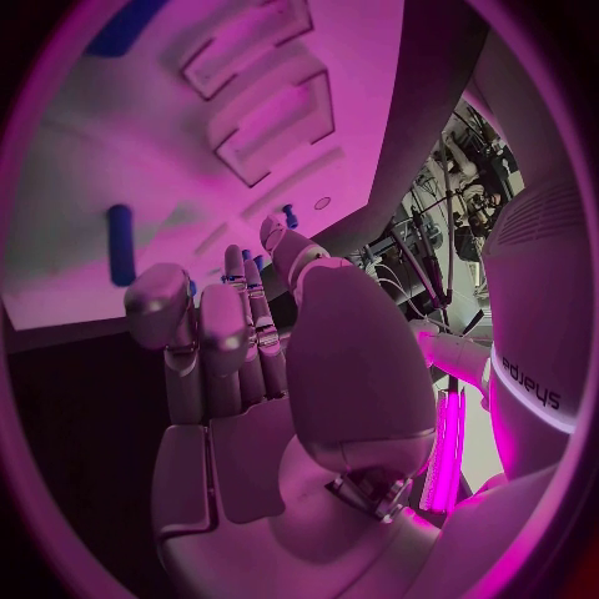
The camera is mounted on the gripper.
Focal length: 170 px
Question: From the camera's point of view, is the surface at (x=290, y=149) more than 5 cm away?
Options: Yes | No
Answer: Yes

Question: Find the depth of the surface at (x=200, y=192).
Options: 58.0 cm | 10.8 cm | 18.9 cm | 33.1 cm
Answer: 10.8 cm

Question: Tell me which of the surface at (x=358, y=155) and the surface at (x=391, y=157) sits nearer to the lens.
Options: the surface at (x=391, y=157) | the surface at (x=358, y=155)
Answer: the surface at (x=358, y=155)

